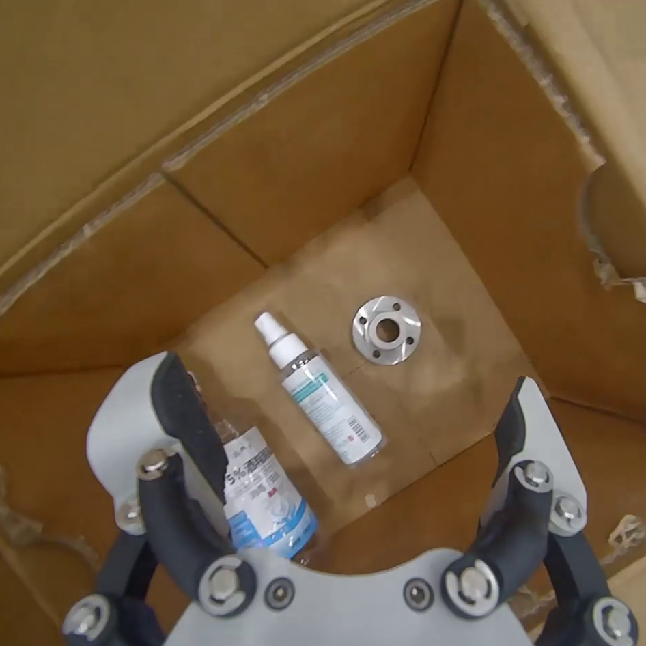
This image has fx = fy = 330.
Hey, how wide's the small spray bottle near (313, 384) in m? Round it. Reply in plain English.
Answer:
The span of the small spray bottle near (313, 384) from edge to edge is 0.04 metres.
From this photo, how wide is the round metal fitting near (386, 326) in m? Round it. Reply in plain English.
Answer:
The breadth of the round metal fitting near (386, 326) is about 0.05 metres.
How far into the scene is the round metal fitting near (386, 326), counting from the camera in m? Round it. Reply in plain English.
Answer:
Relative to the camera, the round metal fitting near (386, 326) sits at a depth of 0.27 metres.
